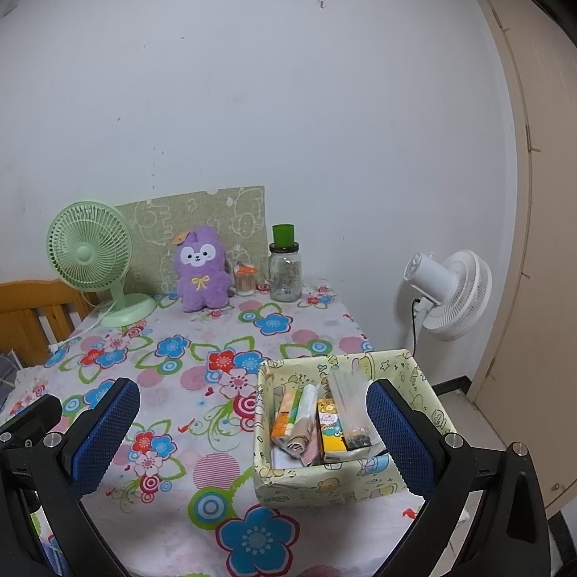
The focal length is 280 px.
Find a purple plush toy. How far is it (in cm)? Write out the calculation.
Pixel: (202, 269)
Edges: (176, 272), (225, 265)
Apparent size = √((225 − 176)² + (272 − 265)²) = 49 px
Physical size ≈ 12.8 cm
Depth = focal length × physical size / apparent size = 280 × 12.8 / 49 = 73.1 cm
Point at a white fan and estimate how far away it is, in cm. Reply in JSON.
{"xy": [451, 294], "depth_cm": 63.9}
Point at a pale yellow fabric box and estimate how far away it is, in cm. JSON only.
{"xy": [344, 481], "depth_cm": 18.8}
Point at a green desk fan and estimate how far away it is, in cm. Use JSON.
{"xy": [94, 260], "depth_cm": 52.8}
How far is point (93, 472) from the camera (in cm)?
6.5
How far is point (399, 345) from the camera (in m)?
0.96
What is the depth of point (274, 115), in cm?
61.4
